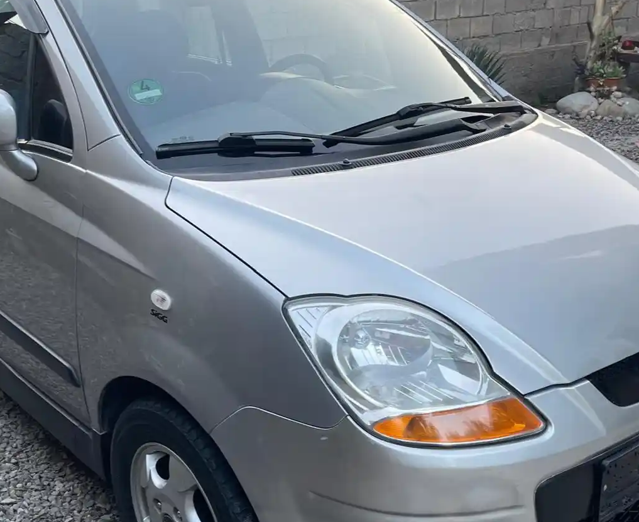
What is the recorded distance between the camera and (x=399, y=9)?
3496 mm

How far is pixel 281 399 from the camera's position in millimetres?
1898

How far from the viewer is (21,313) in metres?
2.88

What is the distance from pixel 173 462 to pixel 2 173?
118 centimetres

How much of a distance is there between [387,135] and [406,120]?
0.18 metres

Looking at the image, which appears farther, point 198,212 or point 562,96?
point 562,96

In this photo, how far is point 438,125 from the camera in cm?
275

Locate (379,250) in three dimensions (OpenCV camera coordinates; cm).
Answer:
(14, -2, 207)

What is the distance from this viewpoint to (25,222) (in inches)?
107

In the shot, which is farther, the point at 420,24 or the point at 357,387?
the point at 420,24

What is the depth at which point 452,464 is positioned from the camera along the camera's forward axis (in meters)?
1.82

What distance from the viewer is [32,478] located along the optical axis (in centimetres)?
323

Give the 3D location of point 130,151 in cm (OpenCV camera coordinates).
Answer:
(-52, -30, 239)

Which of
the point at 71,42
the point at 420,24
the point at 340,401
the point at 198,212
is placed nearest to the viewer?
the point at 340,401

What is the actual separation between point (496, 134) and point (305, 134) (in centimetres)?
67

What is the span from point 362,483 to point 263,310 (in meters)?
0.43

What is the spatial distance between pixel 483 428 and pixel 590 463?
28cm

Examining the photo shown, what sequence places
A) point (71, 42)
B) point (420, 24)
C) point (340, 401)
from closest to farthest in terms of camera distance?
point (340, 401)
point (71, 42)
point (420, 24)

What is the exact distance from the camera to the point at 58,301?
262 cm

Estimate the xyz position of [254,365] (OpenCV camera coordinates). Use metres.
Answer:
(-0.14, 0.23, 1.94)

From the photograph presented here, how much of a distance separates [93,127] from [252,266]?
0.77 m

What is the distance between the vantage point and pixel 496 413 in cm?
188

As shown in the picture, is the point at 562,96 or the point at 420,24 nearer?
the point at 420,24
